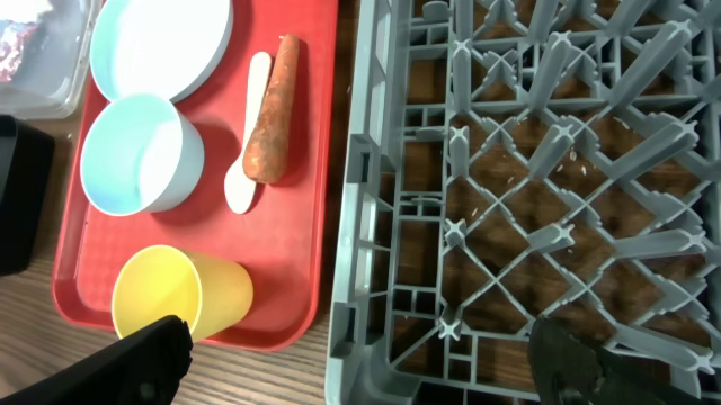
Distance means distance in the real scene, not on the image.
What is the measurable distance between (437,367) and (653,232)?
17.3cm

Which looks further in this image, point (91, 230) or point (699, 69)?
point (91, 230)

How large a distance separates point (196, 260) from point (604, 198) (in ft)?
0.955

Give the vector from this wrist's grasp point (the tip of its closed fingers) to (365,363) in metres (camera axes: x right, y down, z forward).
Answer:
(0.005, 0.063, 0.125)

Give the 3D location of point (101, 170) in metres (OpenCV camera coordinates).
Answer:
(-0.248, -0.030, 0.352)

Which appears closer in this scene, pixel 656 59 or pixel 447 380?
pixel 656 59

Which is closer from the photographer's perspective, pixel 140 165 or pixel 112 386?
pixel 112 386

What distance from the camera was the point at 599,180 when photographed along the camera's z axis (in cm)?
25.9

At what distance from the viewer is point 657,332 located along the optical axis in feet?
0.760

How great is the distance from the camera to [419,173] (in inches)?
11.62

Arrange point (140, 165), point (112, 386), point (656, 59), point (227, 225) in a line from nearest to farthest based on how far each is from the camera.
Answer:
point (112, 386) < point (656, 59) < point (227, 225) < point (140, 165)

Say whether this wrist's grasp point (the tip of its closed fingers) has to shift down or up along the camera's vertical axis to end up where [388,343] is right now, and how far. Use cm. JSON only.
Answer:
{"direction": "down", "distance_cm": 6.8}

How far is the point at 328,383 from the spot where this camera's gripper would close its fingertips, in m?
0.113

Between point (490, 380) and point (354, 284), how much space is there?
136 mm

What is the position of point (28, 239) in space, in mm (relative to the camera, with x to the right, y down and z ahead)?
(-372, 43, 410)

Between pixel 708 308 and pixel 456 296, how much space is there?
0.500ft

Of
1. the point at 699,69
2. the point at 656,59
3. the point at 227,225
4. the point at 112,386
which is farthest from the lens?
the point at 227,225

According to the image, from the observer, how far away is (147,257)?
10.60 inches

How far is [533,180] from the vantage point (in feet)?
0.865

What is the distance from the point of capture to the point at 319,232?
11.79 inches

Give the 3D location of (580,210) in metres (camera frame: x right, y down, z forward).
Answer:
(0.151, 0.006, 0.245)

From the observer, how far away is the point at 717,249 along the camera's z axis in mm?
226

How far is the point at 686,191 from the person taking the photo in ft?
0.797

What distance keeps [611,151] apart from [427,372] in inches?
8.16

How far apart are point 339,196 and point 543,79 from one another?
0.565ft

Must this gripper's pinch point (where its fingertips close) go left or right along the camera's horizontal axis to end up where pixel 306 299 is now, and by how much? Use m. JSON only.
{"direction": "left", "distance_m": 0.042}

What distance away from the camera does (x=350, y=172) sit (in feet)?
0.686
